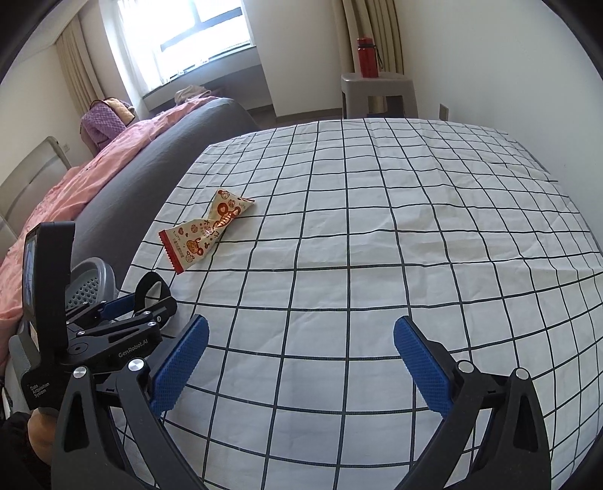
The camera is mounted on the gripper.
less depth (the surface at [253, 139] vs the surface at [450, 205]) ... The surface at [450, 205].
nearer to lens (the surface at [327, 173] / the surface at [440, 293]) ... The surface at [440, 293].
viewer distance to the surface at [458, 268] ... 17 cm.
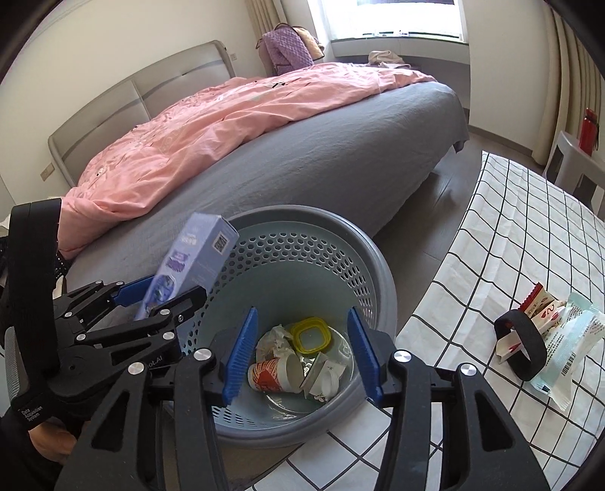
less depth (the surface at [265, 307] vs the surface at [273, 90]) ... The surface at [265, 307].
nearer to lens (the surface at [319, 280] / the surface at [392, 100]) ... The surface at [319, 280].
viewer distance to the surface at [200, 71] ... 148 cm.
